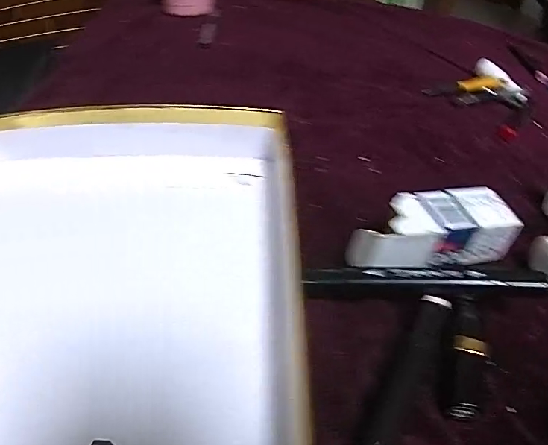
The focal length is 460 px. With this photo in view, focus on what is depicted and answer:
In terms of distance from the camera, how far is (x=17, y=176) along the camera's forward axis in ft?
0.970

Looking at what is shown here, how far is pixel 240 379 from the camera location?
20.2cm

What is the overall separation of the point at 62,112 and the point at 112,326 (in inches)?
6.58

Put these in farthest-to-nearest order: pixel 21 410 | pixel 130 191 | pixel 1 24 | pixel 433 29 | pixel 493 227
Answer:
1. pixel 1 24
2. pixel 433 29
3. pixel 130 191
4. pixel 493 227
5. pixel 21 410

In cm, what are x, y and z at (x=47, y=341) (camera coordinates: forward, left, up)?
(20.4, 11.4, -5.6)

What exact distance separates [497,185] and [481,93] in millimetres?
176

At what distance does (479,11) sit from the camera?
3.819 metres

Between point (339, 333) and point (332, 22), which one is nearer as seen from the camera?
point (339, 333)

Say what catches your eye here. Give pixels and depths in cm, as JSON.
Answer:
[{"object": "gold-rimmed white tray", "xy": [295, 305], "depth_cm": 18.7}]

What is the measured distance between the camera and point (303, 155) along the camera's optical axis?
346 millimetres

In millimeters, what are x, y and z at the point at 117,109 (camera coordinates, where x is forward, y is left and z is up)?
(298, 105, 82)

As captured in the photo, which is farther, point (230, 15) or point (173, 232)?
point (230, 15)

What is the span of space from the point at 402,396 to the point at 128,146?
241 millimetres

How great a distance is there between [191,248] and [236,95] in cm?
20.4

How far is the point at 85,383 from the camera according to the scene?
0.190m

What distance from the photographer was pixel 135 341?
21.1cm

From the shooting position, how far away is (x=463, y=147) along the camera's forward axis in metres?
0.387

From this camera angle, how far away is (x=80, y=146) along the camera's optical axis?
307 mm
